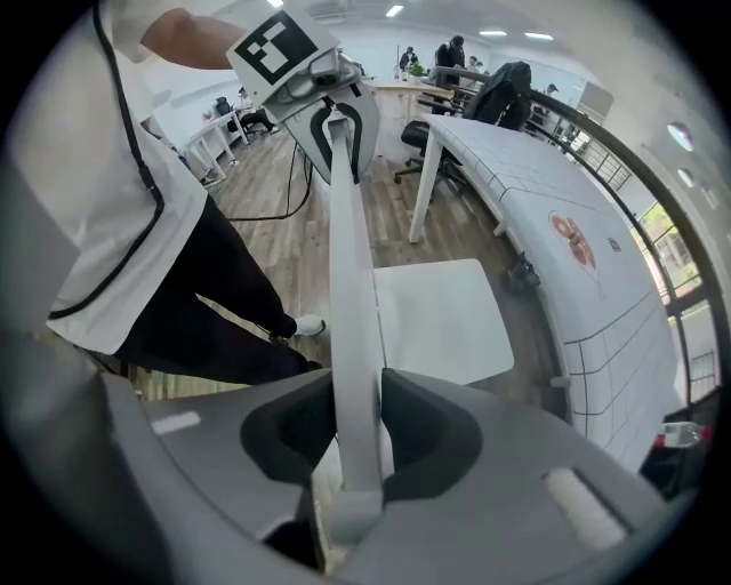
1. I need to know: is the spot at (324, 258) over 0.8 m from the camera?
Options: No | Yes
Yes
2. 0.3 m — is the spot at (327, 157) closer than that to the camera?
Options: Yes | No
Yes
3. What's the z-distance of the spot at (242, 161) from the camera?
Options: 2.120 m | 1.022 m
2.120 m
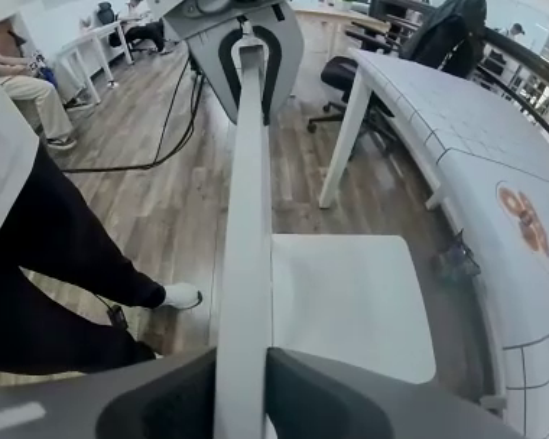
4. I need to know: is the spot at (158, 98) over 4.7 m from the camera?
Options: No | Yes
No
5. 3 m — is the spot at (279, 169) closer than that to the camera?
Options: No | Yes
Yes
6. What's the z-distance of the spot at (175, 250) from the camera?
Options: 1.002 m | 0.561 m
1.002 m
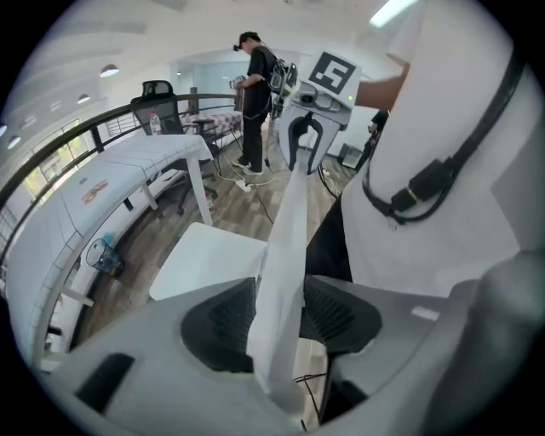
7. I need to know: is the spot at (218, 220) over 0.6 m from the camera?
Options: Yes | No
Yes
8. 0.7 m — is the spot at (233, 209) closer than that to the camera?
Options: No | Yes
No
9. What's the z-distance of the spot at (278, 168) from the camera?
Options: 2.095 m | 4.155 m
2.095 m
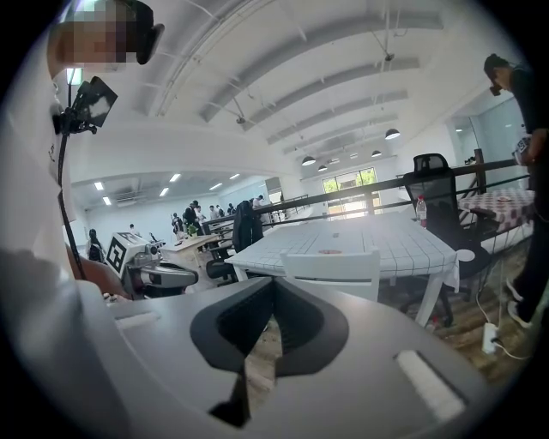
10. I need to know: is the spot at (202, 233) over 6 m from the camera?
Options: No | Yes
No
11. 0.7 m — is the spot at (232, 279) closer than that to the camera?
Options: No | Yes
No
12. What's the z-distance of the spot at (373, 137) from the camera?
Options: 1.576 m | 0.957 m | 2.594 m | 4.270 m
4.270 m
